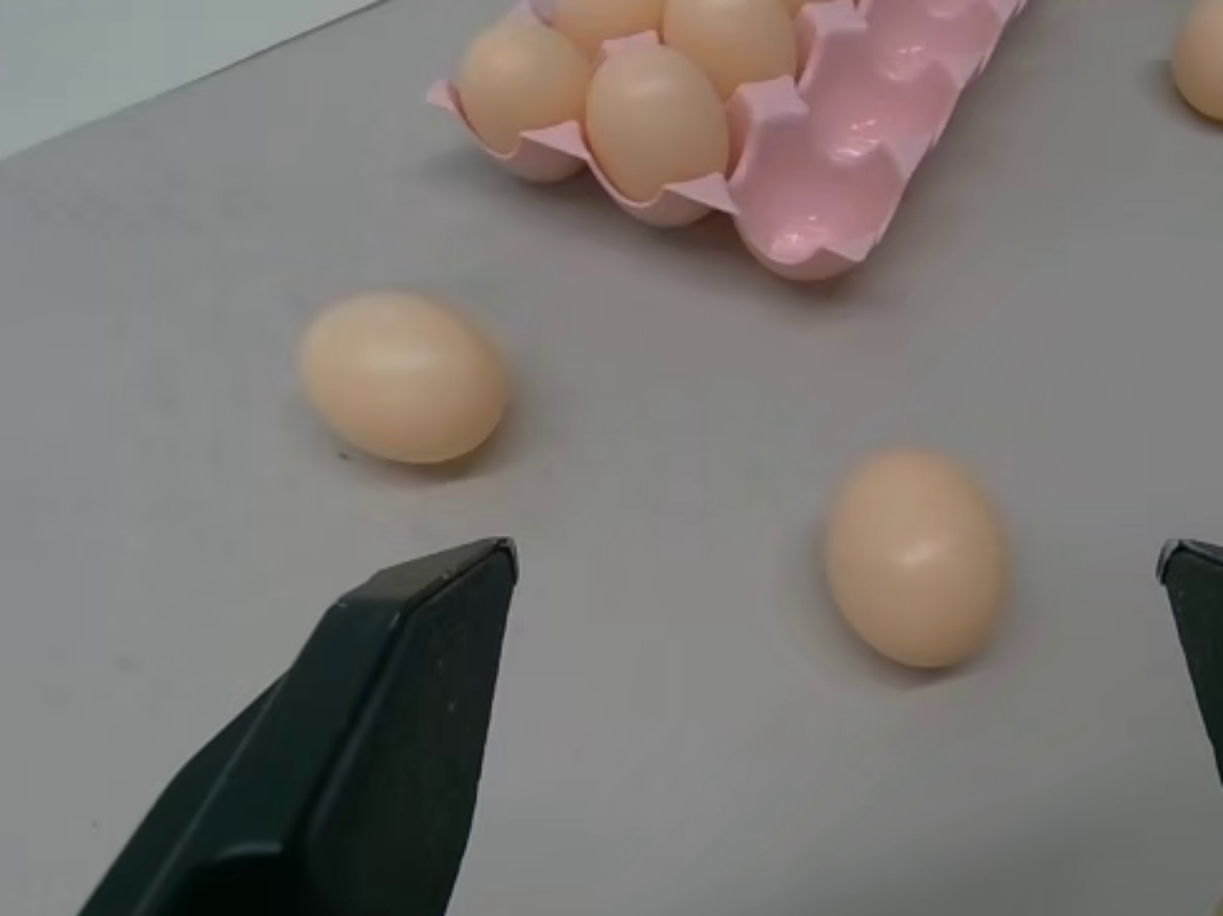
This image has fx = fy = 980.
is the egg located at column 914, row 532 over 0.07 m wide no
